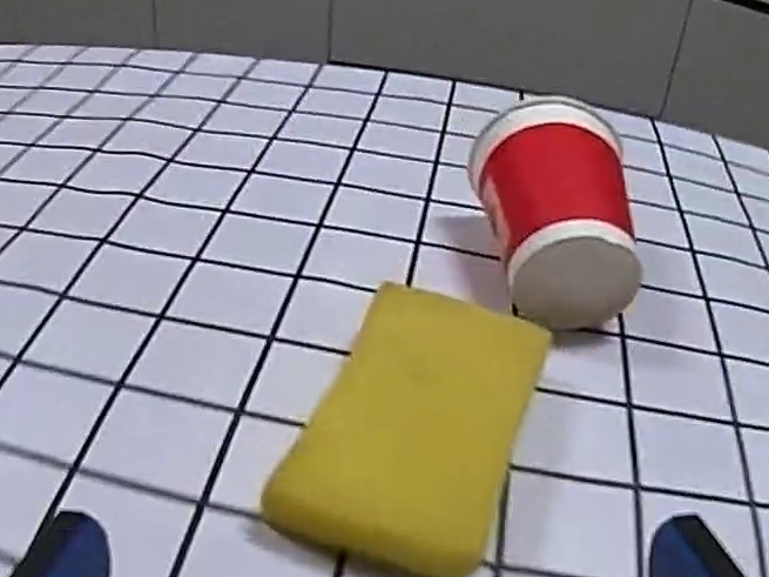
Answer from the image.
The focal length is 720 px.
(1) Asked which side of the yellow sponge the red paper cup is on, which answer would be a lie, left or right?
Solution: left
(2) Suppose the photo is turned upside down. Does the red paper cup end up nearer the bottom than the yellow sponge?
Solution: yes
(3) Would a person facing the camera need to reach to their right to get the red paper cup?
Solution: no
